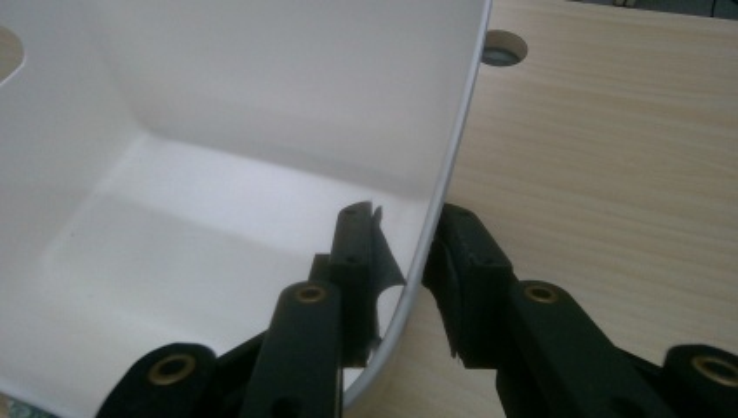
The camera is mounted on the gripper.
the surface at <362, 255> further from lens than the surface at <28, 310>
No
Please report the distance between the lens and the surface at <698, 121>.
The camera sees the surface at <698, 121> at a depth of 0.268 metres.
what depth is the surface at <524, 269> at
The distance from the camera to the surface at <524, 269> is 0.222 metres.
